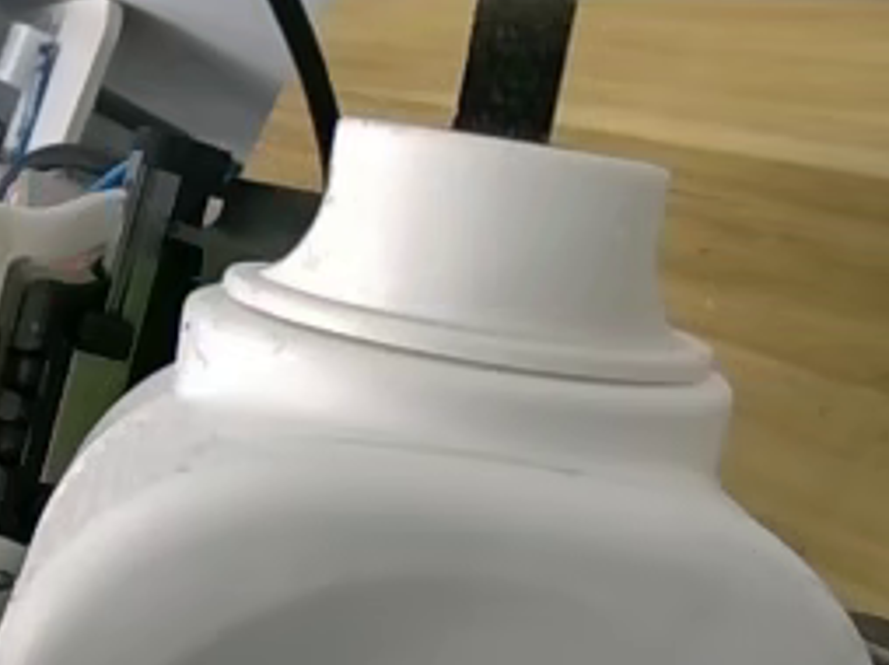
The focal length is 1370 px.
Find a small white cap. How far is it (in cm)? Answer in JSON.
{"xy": [456, 246], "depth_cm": 8.0}
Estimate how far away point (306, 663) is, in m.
0.08
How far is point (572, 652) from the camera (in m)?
0.08
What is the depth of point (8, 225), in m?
0.21
